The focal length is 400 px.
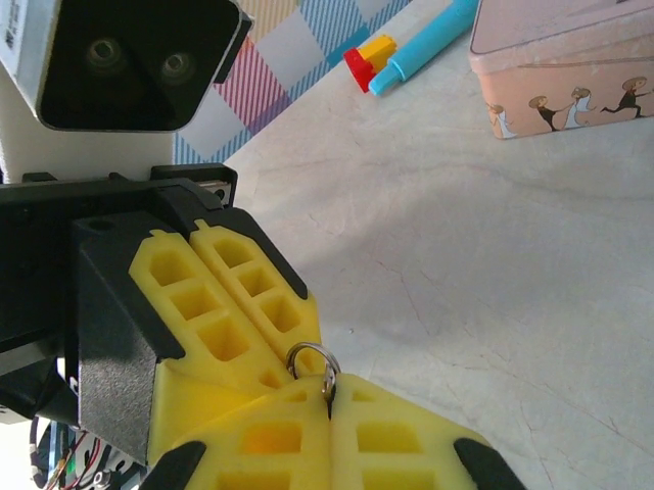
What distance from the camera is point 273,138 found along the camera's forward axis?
558mm

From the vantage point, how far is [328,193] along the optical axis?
429 mm

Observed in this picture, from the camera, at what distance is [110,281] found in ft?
0.293

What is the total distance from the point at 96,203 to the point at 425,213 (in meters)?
0.282

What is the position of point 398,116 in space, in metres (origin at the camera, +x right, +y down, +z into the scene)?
(0.084, -0.144, 0.444)

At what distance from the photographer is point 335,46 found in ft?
2.152

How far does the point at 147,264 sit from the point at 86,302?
17 mm

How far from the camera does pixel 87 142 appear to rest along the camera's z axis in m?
0.120

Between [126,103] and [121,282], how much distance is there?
4.6 cm

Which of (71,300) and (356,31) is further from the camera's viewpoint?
(356,31)

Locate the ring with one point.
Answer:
[311,360]

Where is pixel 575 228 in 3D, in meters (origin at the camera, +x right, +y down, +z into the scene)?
(0.174, -0.013, 0.273)

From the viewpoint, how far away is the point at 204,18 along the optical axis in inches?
3.75

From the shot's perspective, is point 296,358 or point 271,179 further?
point 271,179

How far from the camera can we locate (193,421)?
0.286 ft

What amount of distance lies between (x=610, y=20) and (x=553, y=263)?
156 millimetres

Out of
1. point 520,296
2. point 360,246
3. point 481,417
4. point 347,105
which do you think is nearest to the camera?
point 481,417

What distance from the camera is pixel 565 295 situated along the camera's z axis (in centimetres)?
25.2
